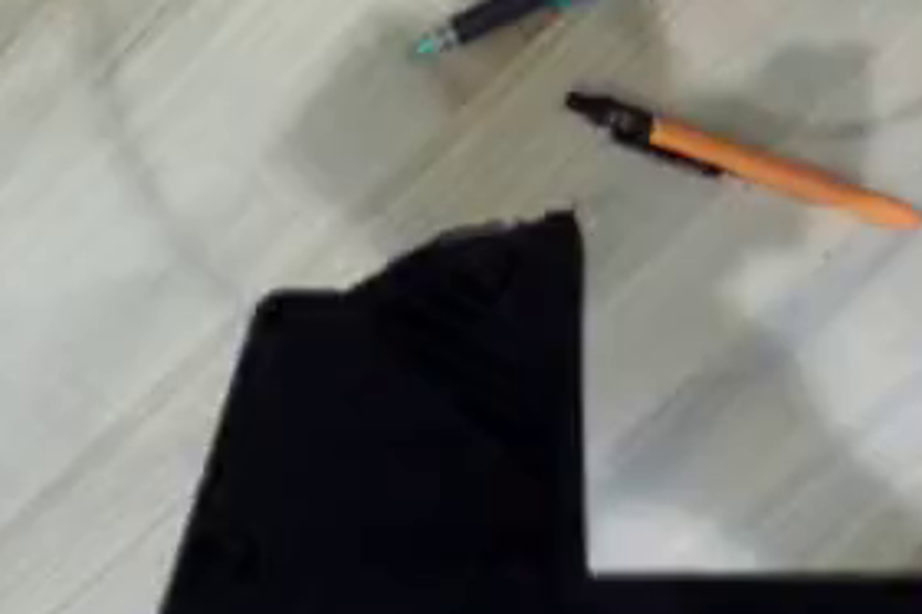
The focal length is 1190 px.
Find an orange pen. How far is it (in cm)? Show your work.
Location: (651, 132)
Opposite edges: (569, 106), (920, 225)
Size in the image = sqrt((920 - 569)**2 + (225 - 106)**2) = 371 px
True size ~ 14.2 cm
Distance from the camera = focal length * true size / size in the image = 1190 * 14.2 / 371 = 45.5 cm
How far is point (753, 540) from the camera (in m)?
0.474
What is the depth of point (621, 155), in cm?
44.6
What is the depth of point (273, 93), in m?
0.429
